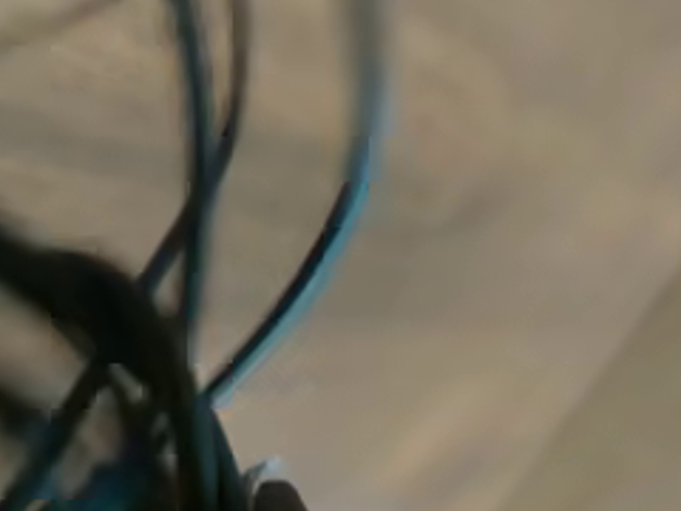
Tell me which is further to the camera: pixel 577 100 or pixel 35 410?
pixel 577 100

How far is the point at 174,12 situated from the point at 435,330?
33.1 cm

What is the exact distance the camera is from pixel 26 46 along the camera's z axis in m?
0.21

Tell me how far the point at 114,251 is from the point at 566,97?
0.27m

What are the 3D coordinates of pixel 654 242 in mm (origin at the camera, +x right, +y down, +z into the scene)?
(251, -12, 781)

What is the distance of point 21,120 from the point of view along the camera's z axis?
0.23 meters

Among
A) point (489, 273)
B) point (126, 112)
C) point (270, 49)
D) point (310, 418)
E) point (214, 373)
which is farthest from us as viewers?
point (489, 273)

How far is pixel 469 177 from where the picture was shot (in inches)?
17.58

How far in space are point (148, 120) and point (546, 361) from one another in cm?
55.8

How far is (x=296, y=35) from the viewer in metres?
0.29

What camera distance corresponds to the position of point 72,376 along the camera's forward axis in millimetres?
309

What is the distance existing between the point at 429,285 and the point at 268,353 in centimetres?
11.9

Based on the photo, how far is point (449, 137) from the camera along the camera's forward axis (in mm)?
407

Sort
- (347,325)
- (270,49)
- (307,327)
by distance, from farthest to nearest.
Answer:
(347,325) > (307,327) > (270,49)

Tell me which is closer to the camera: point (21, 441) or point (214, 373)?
point (21, 441)

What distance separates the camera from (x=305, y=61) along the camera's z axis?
0.30 metres

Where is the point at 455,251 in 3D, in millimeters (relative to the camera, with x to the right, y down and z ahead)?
(58, -3, 491)

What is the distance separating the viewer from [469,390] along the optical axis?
2.173 ft

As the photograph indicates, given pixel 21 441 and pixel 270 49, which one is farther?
pixel 21 441

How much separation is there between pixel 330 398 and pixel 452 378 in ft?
0.48

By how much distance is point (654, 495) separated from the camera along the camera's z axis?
91.6 centimetres

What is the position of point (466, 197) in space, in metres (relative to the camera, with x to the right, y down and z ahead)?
(0.060, -0.029, 0.460)

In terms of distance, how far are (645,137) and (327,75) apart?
13.68 inches
